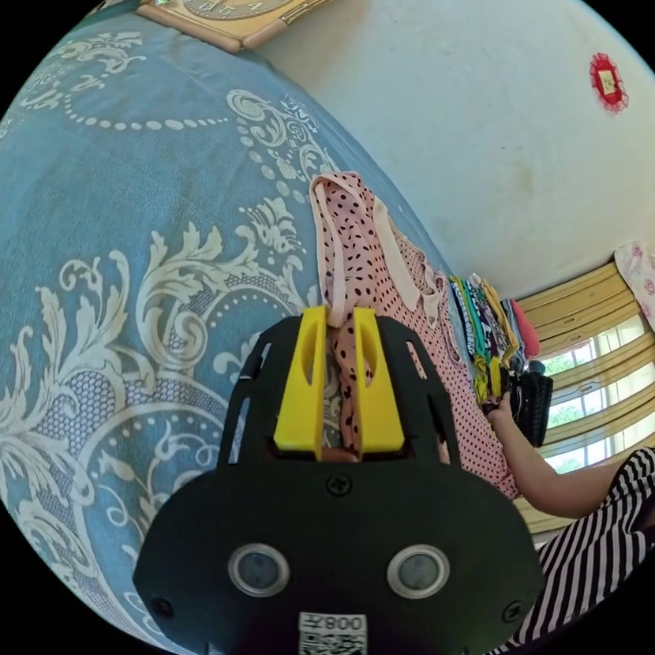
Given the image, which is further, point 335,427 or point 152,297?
point 335,427

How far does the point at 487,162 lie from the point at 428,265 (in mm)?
456

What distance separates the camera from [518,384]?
84.1cm

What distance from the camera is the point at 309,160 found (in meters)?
0.257

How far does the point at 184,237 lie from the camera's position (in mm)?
114

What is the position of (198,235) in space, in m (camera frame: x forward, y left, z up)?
(0.122, 0.084, 0.058)

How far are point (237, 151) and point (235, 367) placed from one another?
0.197 metres

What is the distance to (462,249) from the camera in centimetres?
88.0

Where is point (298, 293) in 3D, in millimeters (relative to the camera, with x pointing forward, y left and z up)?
(180, 24, 28)

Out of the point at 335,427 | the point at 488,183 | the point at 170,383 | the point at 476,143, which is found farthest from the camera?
the point at 488,183

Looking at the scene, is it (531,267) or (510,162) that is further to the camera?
(531,267)

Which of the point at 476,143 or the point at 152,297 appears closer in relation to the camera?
the point at 152,297

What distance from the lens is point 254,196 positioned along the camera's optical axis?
168 mm

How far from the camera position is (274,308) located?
158 millimetres

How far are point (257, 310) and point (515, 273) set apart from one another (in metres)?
1.503

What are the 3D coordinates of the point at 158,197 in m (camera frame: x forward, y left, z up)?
(0.102, 0.110, 0.080)

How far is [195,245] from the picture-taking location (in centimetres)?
12.0

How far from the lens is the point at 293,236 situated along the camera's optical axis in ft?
0.632

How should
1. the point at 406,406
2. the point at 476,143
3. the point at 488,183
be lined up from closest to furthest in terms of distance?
the point at 406,406
the point at 476,143
the point at 488,183

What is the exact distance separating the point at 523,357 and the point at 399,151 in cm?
114.9

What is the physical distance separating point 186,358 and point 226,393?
1.13 inches

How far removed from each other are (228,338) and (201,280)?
0.125 feet

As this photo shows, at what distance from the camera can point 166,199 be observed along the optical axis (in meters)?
0.106
